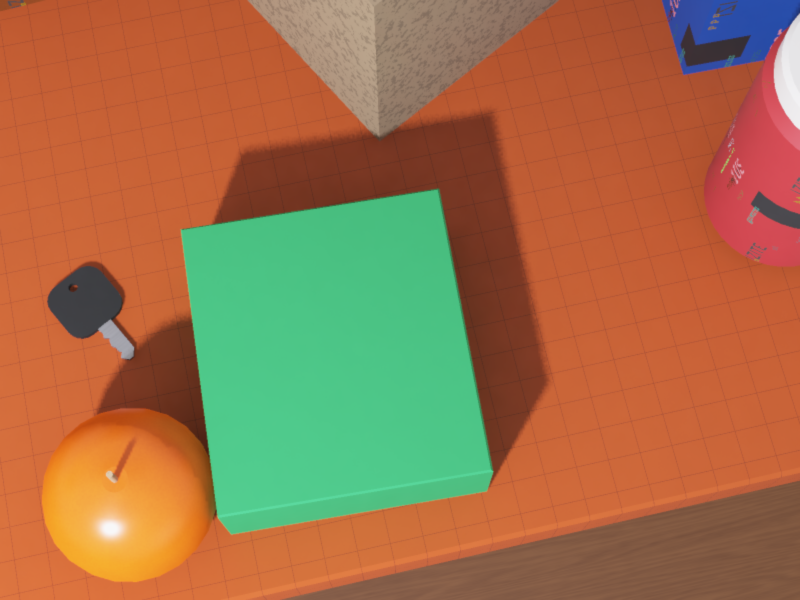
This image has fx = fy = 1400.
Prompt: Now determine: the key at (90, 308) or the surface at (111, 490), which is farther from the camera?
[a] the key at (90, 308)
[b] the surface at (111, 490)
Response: [a] the key at (90, 308)

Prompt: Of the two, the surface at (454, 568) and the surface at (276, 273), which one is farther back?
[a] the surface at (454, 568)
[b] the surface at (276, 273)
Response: [a] the surface at (454, 568)

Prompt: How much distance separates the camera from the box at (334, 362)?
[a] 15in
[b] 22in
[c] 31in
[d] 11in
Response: [b] 22in

